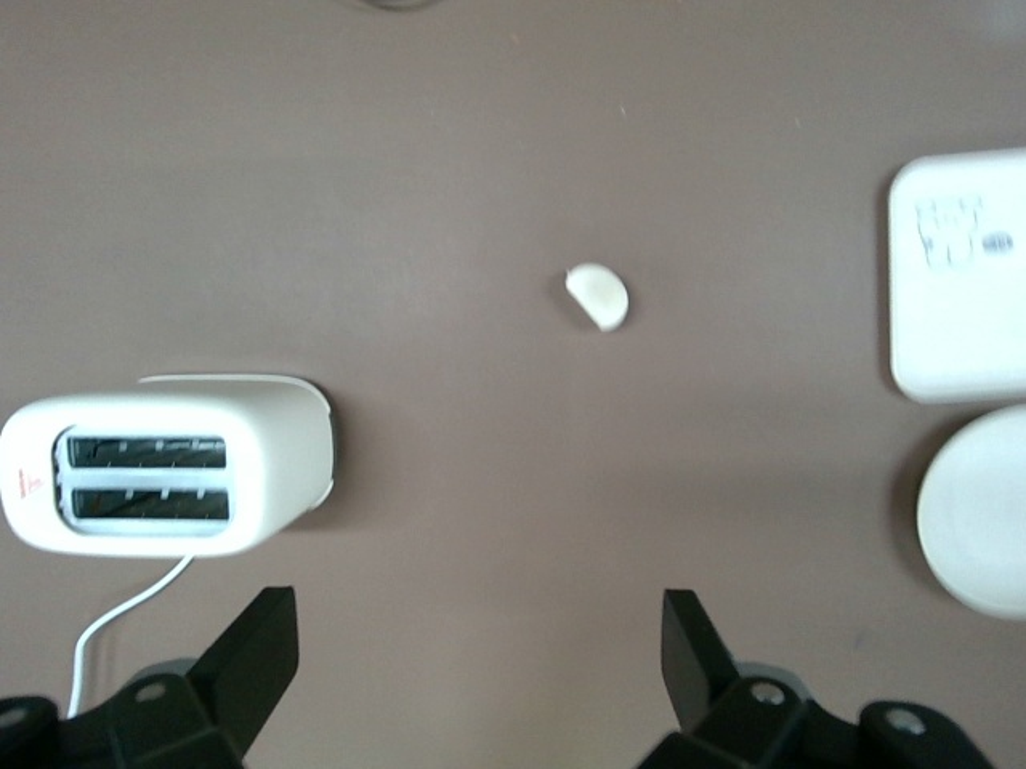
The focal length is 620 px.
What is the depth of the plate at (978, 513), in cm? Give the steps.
Actual span: about 17.9 cm
Edges: (971, 422), (971, 607)
Apparent span = 607 - 422 = 185 px
Depth = focal length * actual span / apparent span = 620 * 17.9 / 185 = 60.0 cm
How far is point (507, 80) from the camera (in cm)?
58.5
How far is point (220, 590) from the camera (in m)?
0.654
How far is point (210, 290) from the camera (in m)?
0.620
